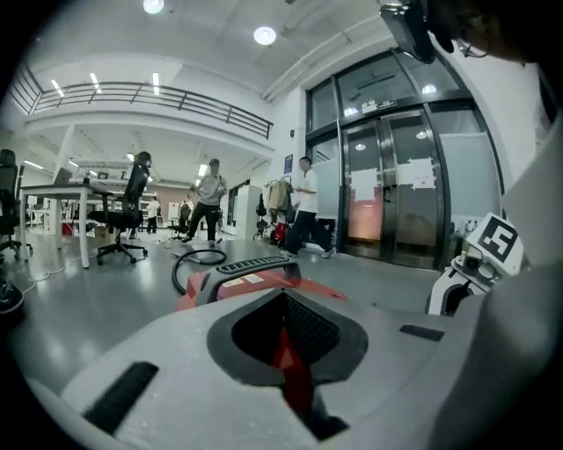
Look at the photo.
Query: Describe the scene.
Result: This is a wide fisheye view of a bright, open indoor space with a grey floor, a railed upper level and dark-framed glass doors. Desks and black chairs stand on the left, and a few people are standing or walking in the background. A light grey surface with a dark opening and a red and black object fill the foreground.
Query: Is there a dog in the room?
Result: No, there is no dog in view.
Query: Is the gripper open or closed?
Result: I can't tell for sure, because no gripper jaws are clearly visible in this view.
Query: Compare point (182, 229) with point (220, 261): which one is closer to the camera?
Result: point (220, 261)
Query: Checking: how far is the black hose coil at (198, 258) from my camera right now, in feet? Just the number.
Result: 4.7
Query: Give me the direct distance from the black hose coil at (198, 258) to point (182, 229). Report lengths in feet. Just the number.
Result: 9.3
